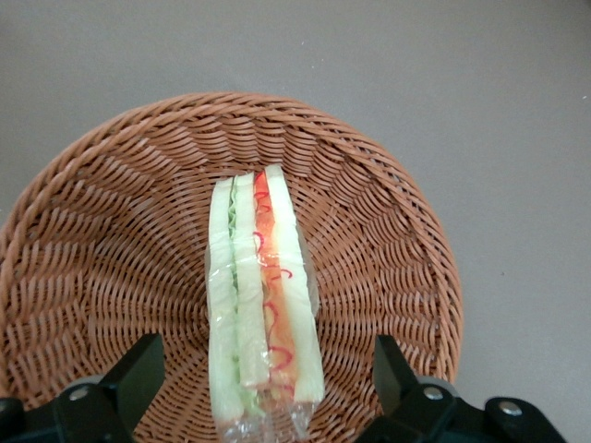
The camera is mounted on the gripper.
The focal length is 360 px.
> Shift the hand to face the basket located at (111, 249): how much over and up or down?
left: 11.9 cm, up: 2.1 cm
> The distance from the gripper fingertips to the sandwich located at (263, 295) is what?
2.1 cm
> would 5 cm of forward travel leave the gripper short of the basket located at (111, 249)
yes
